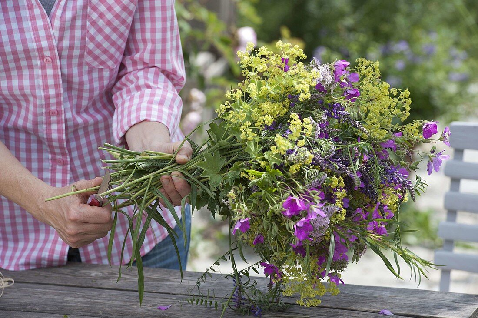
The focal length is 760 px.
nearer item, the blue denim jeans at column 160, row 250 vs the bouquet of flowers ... The bouquet of flowers.
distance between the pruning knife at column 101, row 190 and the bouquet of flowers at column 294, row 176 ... 0.29 m.
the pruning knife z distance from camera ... 1.07 m.
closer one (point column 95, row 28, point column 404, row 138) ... Point column 404, row 138.
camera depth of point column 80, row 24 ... 1.23 m.
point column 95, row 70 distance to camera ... 1.26 m.
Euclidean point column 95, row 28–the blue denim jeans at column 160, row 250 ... 0.40 m.
